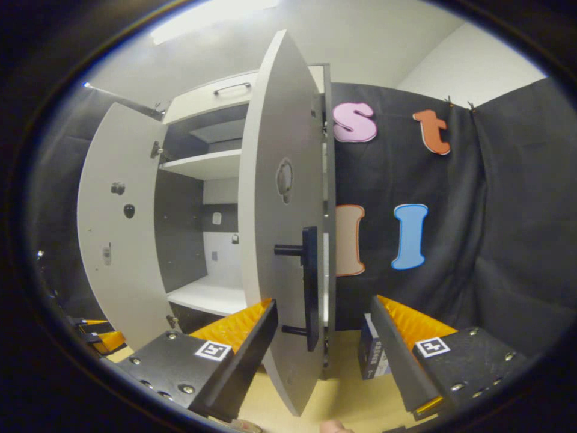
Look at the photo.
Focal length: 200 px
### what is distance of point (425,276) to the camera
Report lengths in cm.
approx. 63.8 cm

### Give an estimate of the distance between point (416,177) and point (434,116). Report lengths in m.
approx. 0.405 m

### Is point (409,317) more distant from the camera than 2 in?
yep

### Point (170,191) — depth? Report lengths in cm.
approx. 56.0 cm

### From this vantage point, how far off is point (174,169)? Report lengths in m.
approx. 0.527 m

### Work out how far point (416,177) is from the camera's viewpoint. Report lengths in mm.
approx. 632 mm

